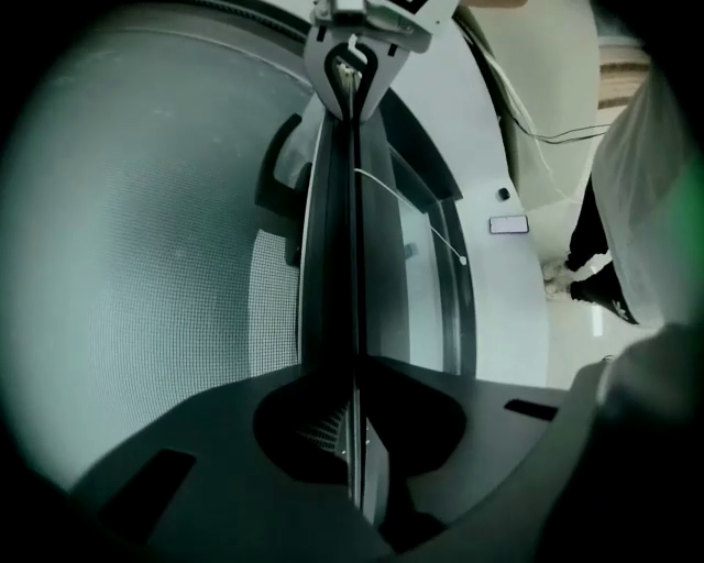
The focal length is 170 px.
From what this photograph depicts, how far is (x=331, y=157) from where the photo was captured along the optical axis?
0.147 m

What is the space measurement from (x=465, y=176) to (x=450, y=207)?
165mm

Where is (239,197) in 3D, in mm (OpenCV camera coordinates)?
(-110, -79, 133)

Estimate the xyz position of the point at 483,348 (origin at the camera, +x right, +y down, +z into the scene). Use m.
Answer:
(0.523, 0.276, 0.534)

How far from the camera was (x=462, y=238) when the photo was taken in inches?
26.15

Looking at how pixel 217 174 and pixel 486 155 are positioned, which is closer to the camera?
pixel 217 174

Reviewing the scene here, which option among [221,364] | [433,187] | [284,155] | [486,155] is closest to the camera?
[221,364]

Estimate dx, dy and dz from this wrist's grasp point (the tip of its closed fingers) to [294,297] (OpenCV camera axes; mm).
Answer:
(-62, -36, 38)

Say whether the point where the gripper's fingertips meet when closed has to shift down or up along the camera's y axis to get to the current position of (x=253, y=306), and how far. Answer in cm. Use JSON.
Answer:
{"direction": "up", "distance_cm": 3.0}

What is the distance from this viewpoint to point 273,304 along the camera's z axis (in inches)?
5.49

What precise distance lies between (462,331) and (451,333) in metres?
0.051

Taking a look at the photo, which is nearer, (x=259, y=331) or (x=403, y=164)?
(x=259, y=331)

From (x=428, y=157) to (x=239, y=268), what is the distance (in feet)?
2.306

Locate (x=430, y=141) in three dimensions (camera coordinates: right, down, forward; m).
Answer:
(0.270, -0.477, 0.443)

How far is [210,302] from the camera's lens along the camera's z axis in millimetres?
117

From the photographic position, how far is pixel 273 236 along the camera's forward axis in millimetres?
146

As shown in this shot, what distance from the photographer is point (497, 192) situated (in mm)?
556

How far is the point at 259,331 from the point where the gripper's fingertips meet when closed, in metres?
0.087

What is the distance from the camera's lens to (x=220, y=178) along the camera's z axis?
122 mm

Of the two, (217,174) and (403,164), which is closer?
(217,174)

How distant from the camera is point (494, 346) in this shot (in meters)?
0.506

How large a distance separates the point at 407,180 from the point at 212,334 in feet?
2.435

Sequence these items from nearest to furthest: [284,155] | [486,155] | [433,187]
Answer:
1. [284,155]
2. [486,155]
3. [433,187]

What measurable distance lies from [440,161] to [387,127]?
265mm

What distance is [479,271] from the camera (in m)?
0.604

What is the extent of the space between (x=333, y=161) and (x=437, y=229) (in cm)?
71.4

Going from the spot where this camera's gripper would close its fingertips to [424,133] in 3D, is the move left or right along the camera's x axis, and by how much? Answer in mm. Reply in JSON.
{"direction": "right", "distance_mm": 228}
